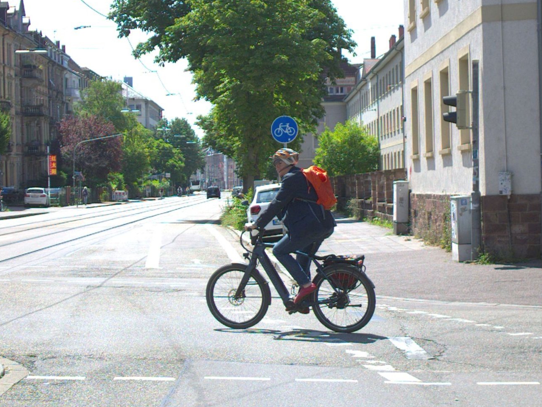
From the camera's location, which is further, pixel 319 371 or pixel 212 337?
pixel 212 337

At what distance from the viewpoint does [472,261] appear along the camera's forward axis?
23869 millimetres

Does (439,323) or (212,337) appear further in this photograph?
(439,323)

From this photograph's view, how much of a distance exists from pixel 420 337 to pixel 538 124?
375 inches

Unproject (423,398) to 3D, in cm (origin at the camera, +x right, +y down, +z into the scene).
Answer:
(112, 141, 1050)

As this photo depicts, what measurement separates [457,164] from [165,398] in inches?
740

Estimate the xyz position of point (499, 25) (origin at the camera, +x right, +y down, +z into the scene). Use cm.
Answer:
(369, -284, 2322)

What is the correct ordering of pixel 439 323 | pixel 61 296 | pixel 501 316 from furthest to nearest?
pixel 61 296 → pixel 501 316 → pixel 439 323

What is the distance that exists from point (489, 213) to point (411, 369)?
37.7 feet

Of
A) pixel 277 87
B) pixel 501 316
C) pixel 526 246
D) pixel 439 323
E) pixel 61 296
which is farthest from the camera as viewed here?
pixel 277 87

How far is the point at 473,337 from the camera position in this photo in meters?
14.1

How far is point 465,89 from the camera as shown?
26909mm

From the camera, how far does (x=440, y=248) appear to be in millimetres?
28247

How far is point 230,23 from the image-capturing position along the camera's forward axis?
2083 inches

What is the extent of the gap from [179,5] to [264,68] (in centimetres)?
1151

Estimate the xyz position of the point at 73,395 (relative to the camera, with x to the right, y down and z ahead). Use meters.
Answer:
(-1.45, 1.40, 10.56)

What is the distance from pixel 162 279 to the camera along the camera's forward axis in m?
22.8

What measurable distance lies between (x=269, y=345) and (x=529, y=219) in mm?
10405

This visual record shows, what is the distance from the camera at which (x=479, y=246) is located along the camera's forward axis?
938 inches

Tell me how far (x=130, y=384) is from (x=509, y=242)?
13099 mm

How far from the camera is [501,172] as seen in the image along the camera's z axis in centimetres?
2328

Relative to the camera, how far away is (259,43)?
51514 mm

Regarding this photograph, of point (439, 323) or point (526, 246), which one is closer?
point (439, 323)
